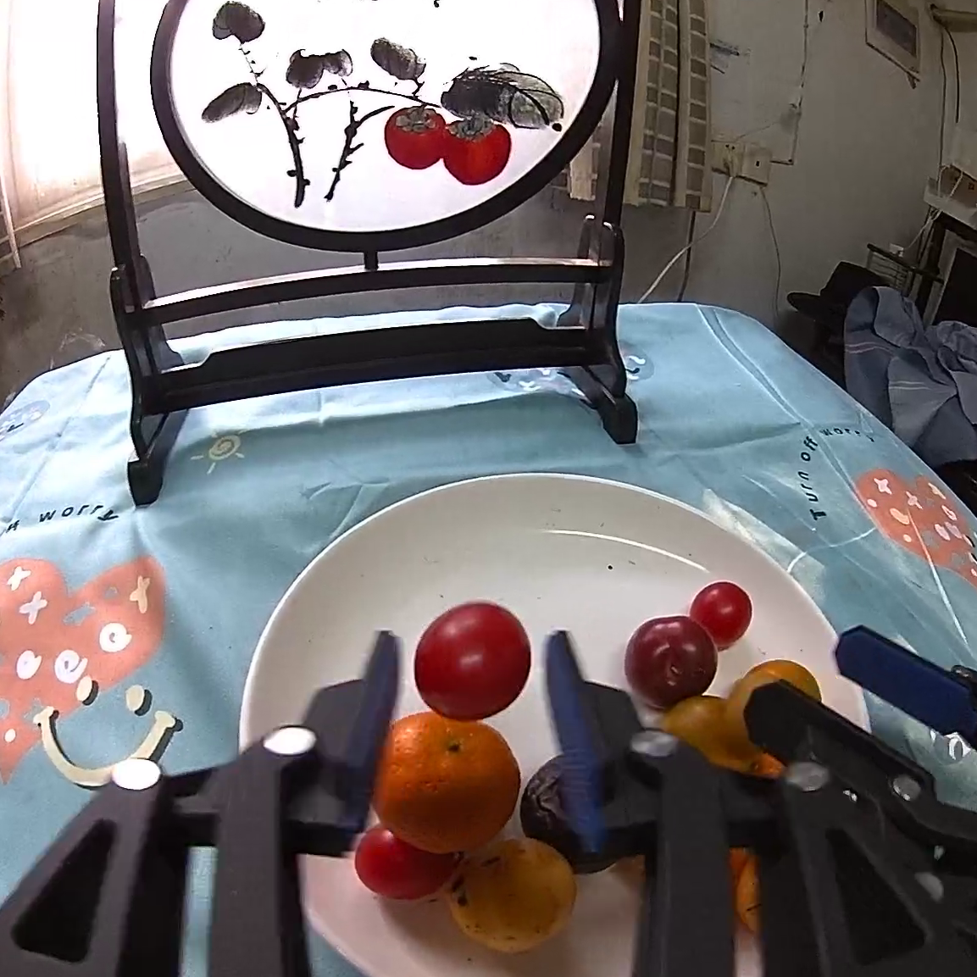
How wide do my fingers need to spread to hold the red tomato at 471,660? 2.6 centimeters
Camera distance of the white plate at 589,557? 26.6 centimeters
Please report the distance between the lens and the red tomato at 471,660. 10.8 centimeters
